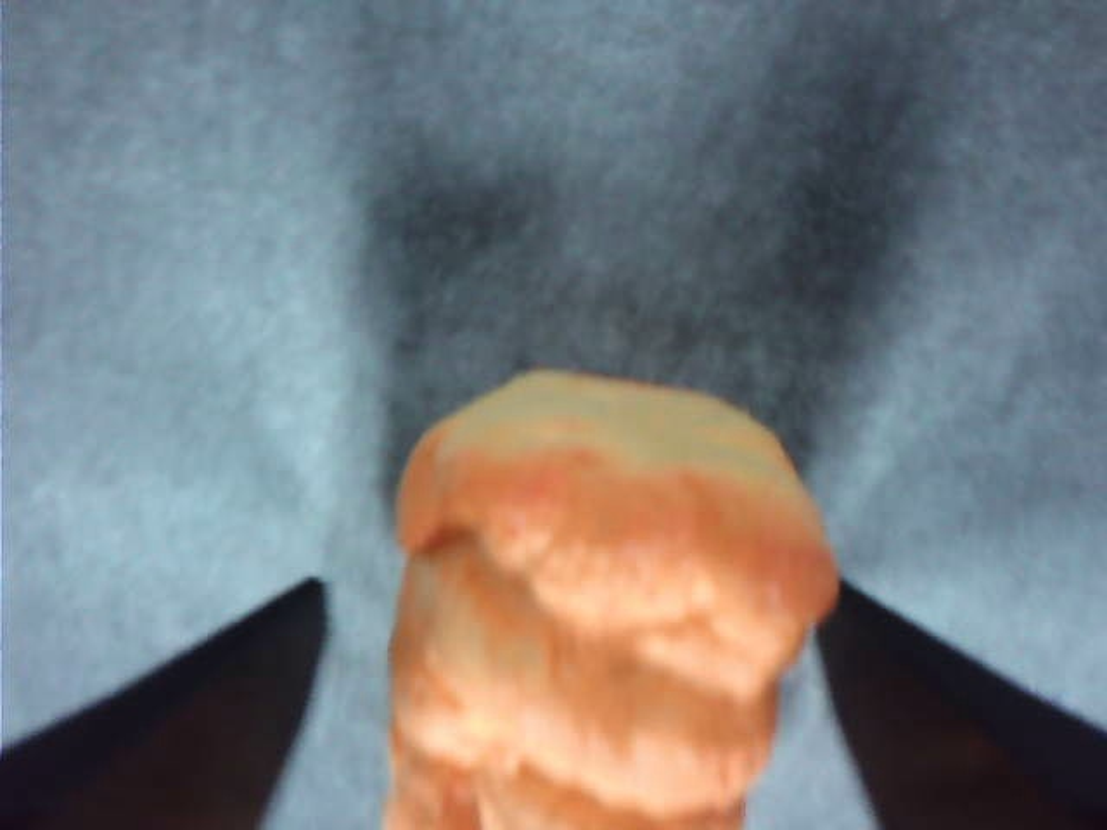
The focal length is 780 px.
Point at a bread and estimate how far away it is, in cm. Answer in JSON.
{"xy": [620, 574], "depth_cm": 9.1}
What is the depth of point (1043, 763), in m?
0.071
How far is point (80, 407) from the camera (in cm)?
13.8
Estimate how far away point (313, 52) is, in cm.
10.9
